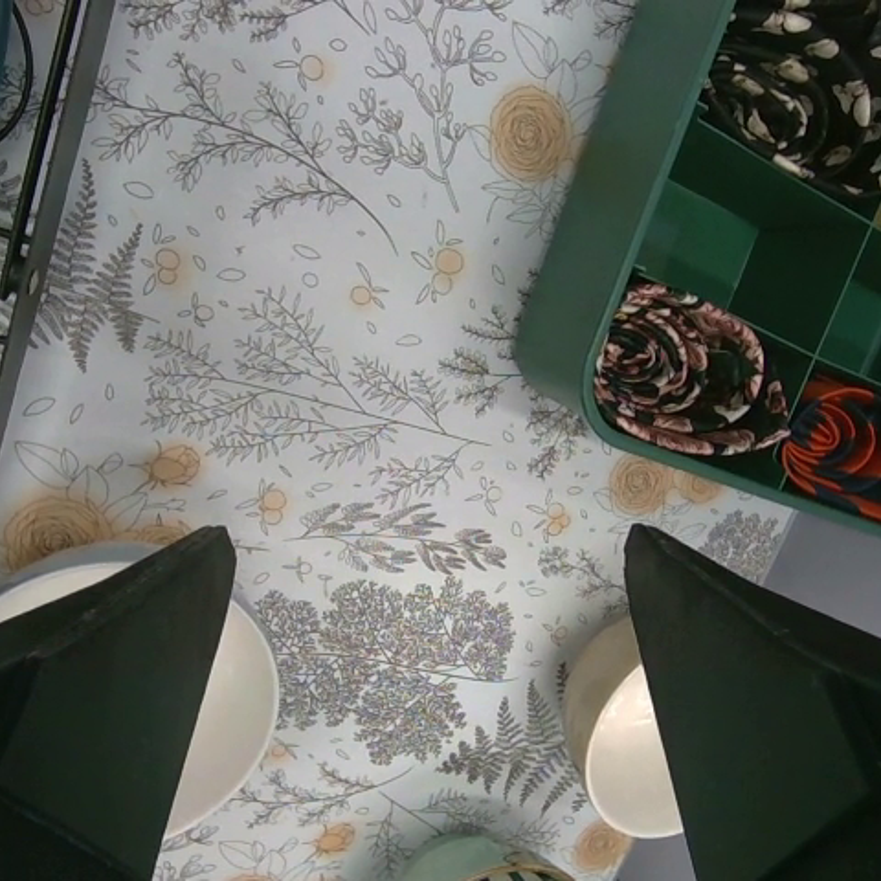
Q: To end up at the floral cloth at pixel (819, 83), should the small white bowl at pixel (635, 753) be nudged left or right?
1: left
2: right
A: 2
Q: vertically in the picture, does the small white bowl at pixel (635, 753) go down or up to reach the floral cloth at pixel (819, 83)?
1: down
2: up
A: 2
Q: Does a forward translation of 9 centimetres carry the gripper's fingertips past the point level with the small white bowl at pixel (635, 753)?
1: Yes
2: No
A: 1
